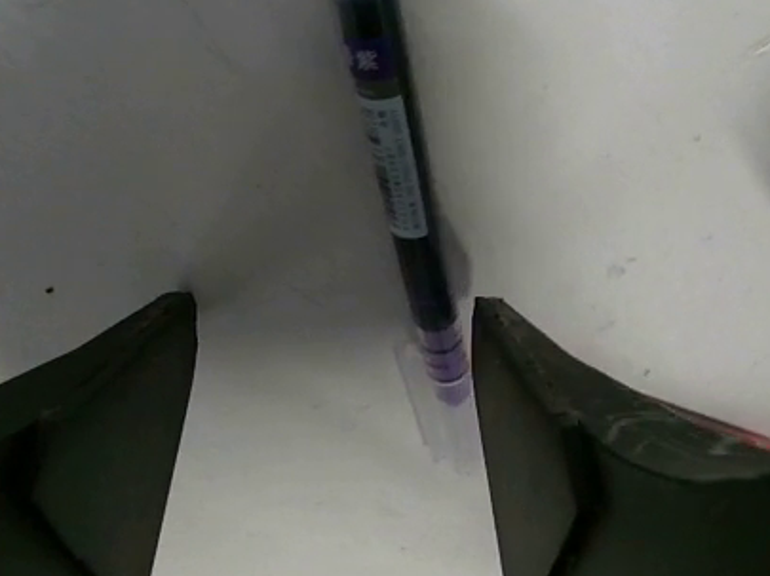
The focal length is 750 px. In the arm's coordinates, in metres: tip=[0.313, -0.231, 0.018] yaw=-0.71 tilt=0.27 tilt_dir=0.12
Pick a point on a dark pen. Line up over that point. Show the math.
Dark pen: at (390, 145)
Going straight down, the gripper lands at: (325, 291)
Error right in the image ≈ 0.011 m
Error up in the image ≈ 0.040 m
Image right, in the arm's axes = (cos(yaw), sin(yaw)) = (cos(-0.71), sin(-0.71)) = (0.758, -0.652)
Image up, in the arm's axes = (-sin(yaw), cos(yaw)) = (0.652, 0.758)
Move = error right * image right + error up * image up = 0.011 * (0.758, -0.652) + 0.040 * (0.652, 0.758) = (0.034, 0.023) m
Target = tip + move = (0.313, -0.231) + (0.034, 0.023) = (0.347, -0.208) m
Length of the move = sqrt(0.034^2 + 0.023^2) = 0.041 m
Lined up to begin with (within 0.02 m)? 0.041 >= 0.02, so no
